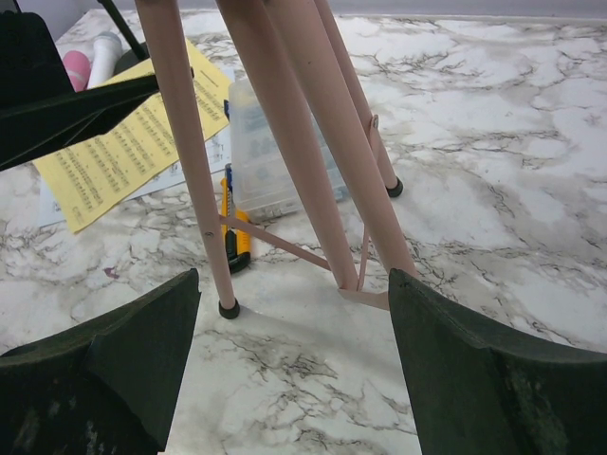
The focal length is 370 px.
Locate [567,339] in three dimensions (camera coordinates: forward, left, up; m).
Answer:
(0.289, -0.206, -0.086)

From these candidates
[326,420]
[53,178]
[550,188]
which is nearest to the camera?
[326,420]

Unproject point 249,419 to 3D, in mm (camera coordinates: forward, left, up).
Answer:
(315, 48, -161)

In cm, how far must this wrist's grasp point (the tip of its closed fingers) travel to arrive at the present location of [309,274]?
22.2

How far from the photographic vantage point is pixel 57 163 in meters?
0.531

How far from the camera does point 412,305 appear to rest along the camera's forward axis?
0.115 meters

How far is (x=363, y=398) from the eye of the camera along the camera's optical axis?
302mm

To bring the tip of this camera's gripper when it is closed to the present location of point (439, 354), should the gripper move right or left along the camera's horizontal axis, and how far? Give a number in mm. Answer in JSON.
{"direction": "right", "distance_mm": 39}

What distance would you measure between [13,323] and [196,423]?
270 mm

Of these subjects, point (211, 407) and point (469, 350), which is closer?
point (469, 350)

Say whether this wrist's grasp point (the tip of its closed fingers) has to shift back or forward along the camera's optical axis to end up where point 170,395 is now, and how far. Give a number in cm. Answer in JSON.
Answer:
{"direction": "back", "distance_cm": 3.2}

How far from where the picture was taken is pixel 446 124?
1.392ft

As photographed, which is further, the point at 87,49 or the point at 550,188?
the point at 87,49

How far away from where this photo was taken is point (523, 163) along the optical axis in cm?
37.6

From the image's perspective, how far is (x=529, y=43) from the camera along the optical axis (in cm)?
46.0

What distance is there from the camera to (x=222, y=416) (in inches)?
12.63

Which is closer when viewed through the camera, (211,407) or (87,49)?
(211,407)

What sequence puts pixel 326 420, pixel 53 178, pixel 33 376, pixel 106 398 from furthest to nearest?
1. pixel 53 178
2. pixel 326 420
3. pixel 106 398
4. pixel 33 376

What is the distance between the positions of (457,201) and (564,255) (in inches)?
4.07

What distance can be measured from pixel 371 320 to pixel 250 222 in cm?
16.9

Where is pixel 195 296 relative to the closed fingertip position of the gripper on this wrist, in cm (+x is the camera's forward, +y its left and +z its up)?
(-0.4, 3.8, -0.6)

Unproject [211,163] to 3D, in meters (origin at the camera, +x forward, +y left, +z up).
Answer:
(0.481, 0.124, 0.087)

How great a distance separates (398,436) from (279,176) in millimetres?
277

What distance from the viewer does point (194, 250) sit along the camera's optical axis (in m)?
0.416

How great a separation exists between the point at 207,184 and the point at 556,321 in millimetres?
291

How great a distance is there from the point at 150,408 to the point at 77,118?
11.8 centimetres

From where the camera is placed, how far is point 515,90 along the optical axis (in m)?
0.427
